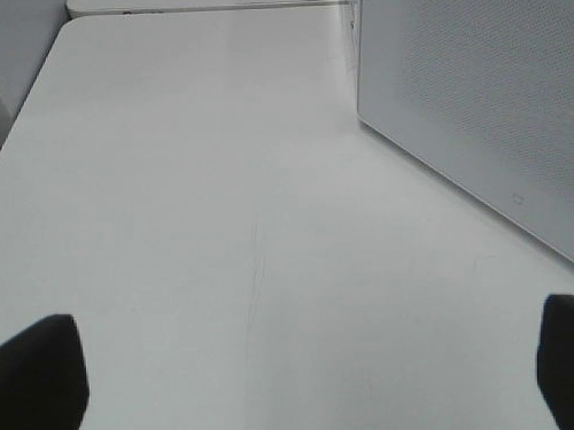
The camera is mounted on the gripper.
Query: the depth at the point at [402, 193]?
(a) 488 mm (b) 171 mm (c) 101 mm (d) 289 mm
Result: (a)
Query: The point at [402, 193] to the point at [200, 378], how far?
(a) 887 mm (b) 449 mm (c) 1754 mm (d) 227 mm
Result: (d)
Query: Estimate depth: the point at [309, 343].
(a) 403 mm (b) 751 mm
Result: (a)
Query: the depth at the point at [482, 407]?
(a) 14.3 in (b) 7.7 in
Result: (a)
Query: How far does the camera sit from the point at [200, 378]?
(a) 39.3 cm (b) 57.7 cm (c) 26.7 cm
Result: (a)
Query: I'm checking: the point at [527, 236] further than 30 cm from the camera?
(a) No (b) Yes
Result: (b)
